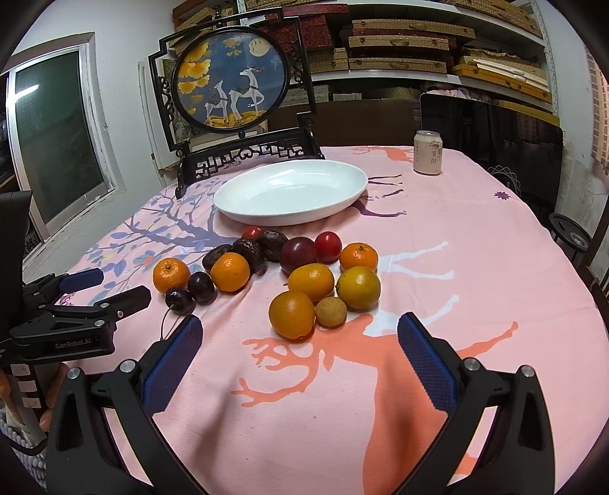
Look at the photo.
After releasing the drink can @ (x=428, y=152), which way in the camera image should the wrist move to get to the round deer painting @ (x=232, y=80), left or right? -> Left.
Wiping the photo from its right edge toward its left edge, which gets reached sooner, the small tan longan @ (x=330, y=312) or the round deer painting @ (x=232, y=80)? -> The small tan longan.
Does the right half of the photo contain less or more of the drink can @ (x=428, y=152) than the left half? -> More.
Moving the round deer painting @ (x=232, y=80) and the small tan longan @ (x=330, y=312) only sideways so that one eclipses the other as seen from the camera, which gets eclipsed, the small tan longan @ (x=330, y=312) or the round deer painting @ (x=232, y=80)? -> The round deer painting.
